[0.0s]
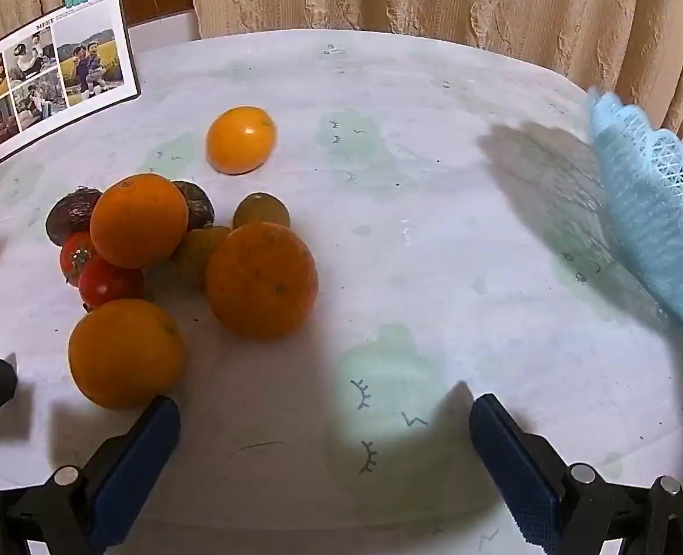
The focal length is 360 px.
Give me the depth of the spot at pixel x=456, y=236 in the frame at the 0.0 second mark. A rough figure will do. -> 17 centimeters
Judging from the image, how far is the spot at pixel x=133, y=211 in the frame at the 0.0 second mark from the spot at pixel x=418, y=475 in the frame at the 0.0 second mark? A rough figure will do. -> 13 centimeters
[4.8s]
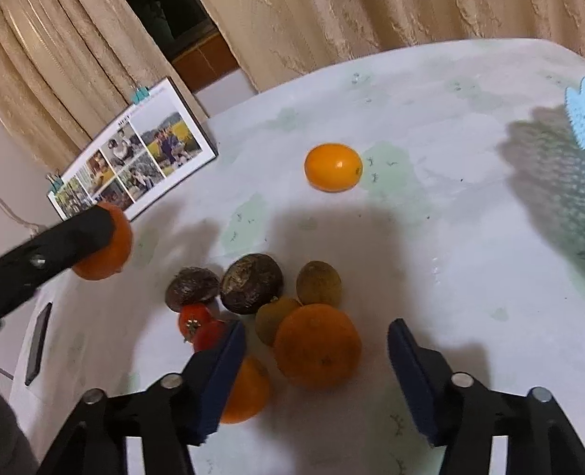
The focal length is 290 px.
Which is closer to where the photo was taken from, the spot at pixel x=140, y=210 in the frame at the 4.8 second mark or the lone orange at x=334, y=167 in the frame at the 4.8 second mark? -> The lone orange at x=334, y=167 in the frame at the 4.8 second mark
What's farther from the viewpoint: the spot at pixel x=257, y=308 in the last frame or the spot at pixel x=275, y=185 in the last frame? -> The spot at pixel x=275, y=185 in the last frame
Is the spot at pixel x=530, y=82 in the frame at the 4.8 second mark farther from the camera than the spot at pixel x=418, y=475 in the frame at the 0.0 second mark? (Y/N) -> Y
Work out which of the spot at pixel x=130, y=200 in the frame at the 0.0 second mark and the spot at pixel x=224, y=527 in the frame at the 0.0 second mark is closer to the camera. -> The spot at pixel x=224, y=527 in the frame at the 0.0 second mark
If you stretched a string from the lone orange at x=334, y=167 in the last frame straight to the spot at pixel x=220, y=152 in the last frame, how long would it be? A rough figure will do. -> 24 centimeters
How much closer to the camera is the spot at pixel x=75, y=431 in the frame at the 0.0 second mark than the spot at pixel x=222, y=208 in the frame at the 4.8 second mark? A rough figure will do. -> 18 centimeters
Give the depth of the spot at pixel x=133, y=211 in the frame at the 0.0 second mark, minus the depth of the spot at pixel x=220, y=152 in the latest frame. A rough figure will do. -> -28 centimeters
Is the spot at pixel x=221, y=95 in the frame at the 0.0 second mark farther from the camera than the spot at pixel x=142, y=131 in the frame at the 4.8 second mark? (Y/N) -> N
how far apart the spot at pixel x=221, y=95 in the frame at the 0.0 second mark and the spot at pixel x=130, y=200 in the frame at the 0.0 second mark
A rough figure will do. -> 22 centimeters
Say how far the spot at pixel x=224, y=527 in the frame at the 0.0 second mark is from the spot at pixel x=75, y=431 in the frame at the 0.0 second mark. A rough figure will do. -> 7 centimeters
